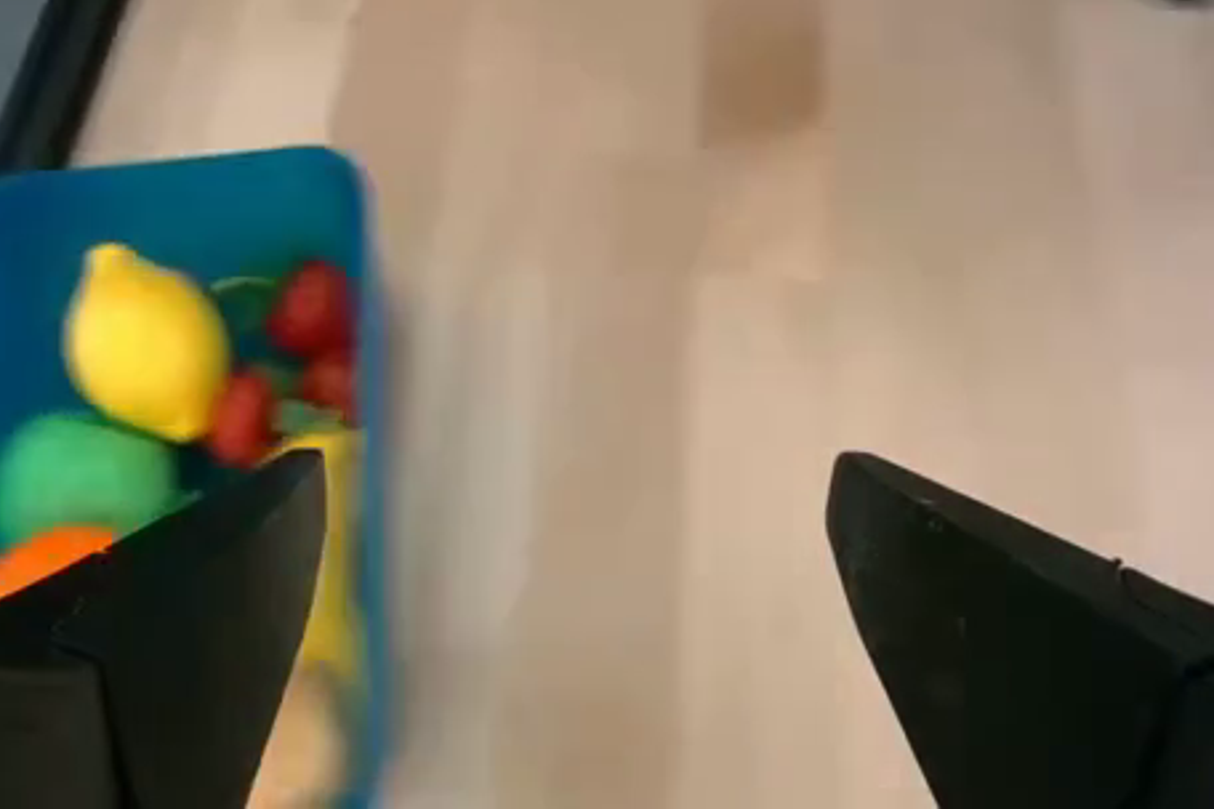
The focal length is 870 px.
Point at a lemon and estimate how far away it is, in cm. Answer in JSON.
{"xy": [145, 341], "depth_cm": 24.6}
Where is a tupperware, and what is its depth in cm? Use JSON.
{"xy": [70, 238], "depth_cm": 26.8}
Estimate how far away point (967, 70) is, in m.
0.326
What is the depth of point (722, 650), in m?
0.254
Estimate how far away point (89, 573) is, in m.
0.071
